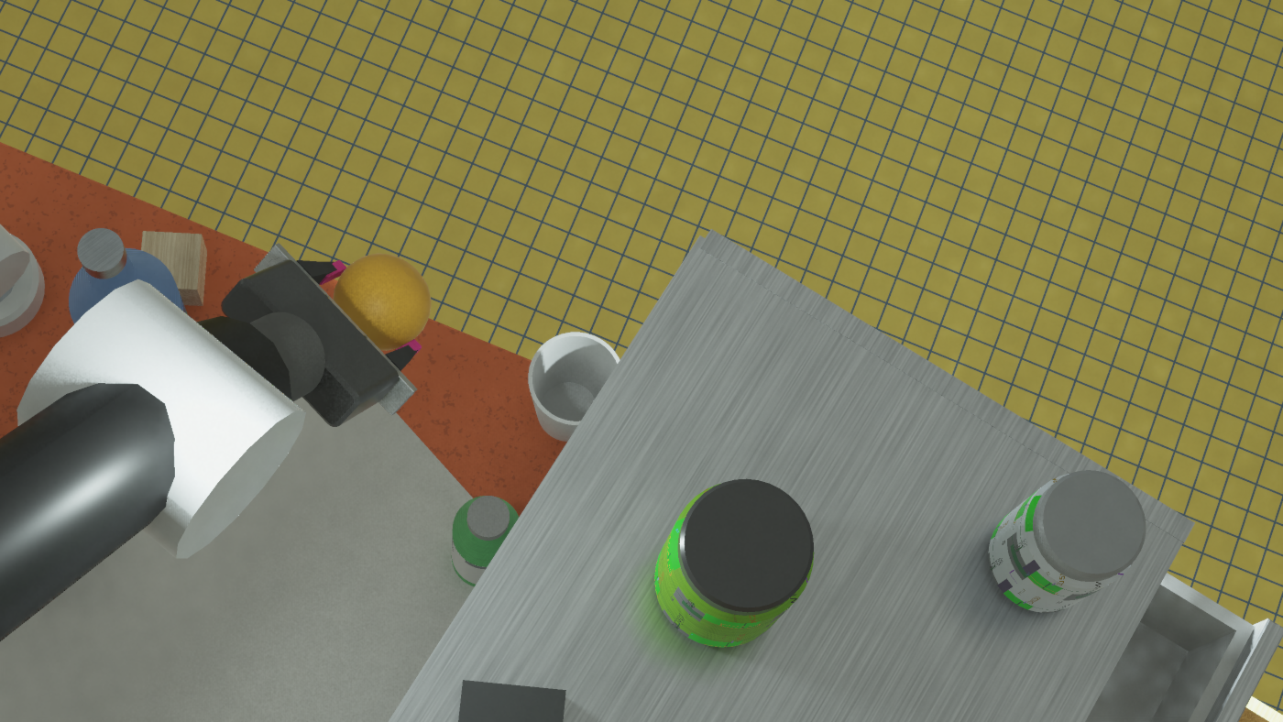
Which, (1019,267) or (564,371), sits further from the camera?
(1019,267)

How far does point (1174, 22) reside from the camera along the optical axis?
2936 mm

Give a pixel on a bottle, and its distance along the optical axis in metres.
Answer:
[479, 535], 1.619 metres

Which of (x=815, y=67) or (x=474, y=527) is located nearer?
(x=474, y=527)

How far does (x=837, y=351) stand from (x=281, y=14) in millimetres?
1685

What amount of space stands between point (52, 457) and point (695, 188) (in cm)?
177.6

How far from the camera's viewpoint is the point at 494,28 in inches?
112.33

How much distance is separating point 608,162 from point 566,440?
106.6cm

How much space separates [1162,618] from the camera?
1.371 meters

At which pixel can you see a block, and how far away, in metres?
(180, 261), 1.773 metres

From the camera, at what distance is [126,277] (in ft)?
5.053

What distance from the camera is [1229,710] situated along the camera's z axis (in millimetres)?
1282

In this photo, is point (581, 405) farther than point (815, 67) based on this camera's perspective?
No

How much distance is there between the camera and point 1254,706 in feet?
4.706

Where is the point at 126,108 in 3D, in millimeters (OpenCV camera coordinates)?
(-625, -307, 2785)

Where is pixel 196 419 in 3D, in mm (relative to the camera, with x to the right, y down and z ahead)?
(-226, 30, 1163)

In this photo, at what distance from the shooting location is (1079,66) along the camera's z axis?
2909 mm

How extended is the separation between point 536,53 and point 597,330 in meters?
0.364

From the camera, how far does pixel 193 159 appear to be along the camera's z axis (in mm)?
2776
